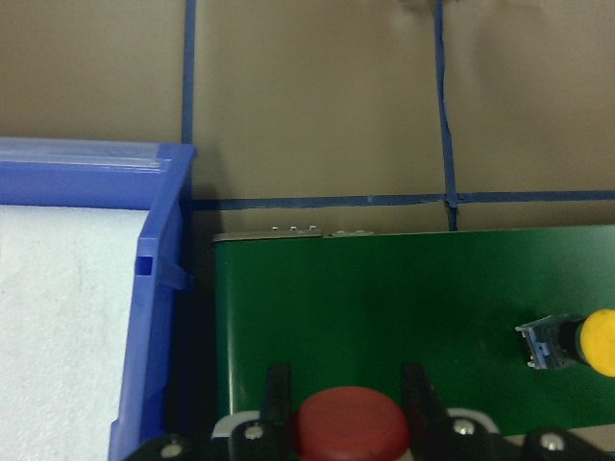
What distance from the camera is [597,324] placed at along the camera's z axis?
0.278 m

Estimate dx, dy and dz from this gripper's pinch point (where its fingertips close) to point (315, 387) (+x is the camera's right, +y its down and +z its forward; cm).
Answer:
(-0.9, 5.0, 14.7)

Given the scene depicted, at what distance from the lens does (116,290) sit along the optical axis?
34.3 cm

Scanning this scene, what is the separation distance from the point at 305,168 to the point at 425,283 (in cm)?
15.7

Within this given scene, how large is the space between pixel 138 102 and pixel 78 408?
0.863 feet

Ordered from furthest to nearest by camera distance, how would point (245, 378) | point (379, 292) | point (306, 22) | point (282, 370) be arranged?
point (306, 22) > point (379, 292) > point (245, 378) > point (282, 370)

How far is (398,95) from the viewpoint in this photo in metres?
0.437

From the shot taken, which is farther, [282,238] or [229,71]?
[229,71]

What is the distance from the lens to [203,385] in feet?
1.200

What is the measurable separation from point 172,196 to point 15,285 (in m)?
0.155

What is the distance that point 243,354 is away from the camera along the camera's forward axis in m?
0.308

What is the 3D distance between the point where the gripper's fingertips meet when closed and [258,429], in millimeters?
55

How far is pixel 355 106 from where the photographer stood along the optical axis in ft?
1.412

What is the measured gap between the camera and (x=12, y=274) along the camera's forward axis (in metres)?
0.338

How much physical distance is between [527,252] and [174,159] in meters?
0.277

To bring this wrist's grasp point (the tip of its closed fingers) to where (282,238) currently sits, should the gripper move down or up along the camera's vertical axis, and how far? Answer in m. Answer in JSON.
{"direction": "up", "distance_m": 0.053}

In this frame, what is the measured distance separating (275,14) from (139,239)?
0.978ft

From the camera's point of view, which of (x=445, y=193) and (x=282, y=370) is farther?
(x=445, y=193)

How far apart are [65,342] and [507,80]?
18.39 inches

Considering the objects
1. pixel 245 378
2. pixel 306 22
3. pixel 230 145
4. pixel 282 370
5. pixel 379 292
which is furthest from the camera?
pixel 306 22

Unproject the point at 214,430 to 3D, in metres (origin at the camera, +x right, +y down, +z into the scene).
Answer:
(-0.027, 0.055, 0.124)

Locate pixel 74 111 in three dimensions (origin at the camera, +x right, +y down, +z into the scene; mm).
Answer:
(-213, -109, 402)

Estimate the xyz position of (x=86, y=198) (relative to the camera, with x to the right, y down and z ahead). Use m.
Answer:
(-0.177, -0.027, 0.353)

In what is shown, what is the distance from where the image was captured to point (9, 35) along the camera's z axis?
0.409m

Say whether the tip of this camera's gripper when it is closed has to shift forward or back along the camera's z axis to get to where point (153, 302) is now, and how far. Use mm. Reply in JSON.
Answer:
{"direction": "forward", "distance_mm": 82}

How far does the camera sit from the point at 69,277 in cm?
34.2
